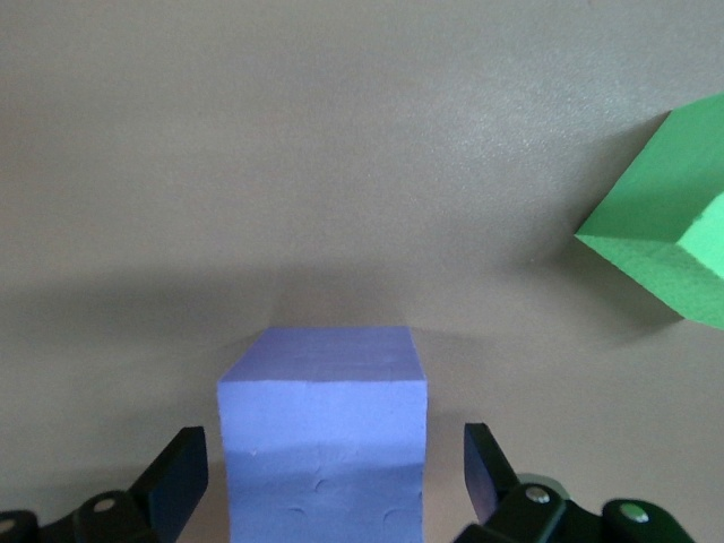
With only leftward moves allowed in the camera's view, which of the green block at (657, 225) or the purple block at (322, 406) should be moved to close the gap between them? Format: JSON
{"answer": "the green block"}
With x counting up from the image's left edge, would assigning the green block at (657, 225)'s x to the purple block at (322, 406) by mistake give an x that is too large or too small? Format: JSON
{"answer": "too large"}
